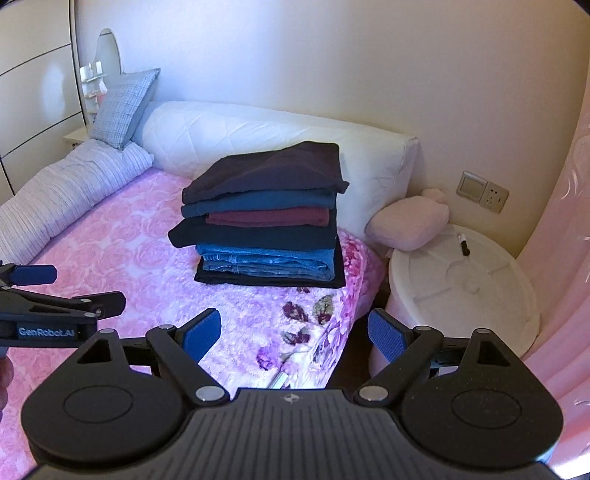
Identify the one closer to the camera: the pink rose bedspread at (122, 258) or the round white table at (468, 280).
the round white table
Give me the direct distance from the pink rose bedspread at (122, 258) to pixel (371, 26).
964 millimeters
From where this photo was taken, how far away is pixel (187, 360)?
71 millimeters
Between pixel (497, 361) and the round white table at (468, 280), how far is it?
661 millimeters
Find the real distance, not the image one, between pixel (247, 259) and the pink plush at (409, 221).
404 millimeters
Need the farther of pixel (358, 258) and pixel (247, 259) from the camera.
pixel (358, 258)
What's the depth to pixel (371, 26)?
538 millimeters
